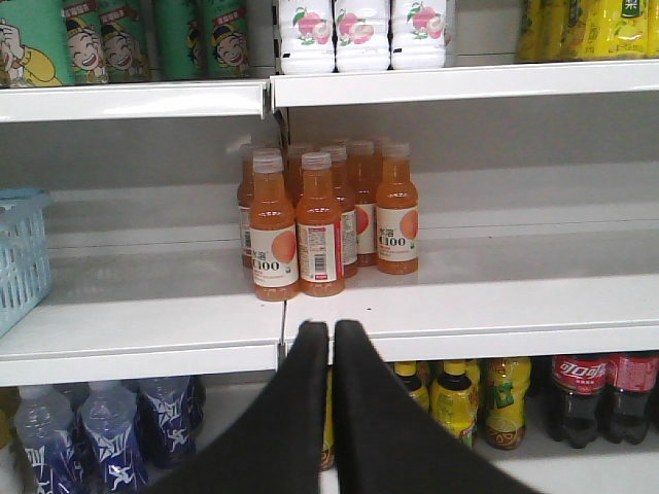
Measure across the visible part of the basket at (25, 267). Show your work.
True span ≈ 17.9 cm
Opposite edges: (25, 188), (25, 314)
Apparent span = 314 - 188 = 126 px
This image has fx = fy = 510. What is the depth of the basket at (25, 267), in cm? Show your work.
Distance = focal length × true span / apparent span = 510 × 17.9 / 126 = 72.5 cm
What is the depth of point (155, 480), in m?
0.79
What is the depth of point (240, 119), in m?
0.86
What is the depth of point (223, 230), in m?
0.91
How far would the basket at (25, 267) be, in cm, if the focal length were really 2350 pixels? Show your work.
Distance = focal length × true span / apparent span = 2350 × 17.9 / 126 = 333.8 cm
